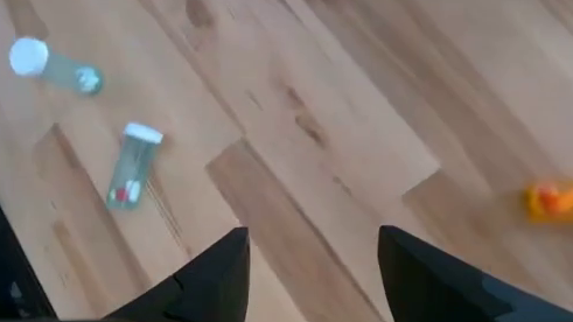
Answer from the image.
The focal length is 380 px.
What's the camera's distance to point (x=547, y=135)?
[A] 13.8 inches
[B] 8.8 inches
B
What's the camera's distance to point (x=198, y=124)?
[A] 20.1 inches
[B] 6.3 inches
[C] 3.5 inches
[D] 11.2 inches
D
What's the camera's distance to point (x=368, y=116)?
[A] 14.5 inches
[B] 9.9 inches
B
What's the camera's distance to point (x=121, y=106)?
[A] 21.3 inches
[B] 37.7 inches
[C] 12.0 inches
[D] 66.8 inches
C
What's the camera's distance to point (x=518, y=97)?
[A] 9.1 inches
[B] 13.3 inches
A
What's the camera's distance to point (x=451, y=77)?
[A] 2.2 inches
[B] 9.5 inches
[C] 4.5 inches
B
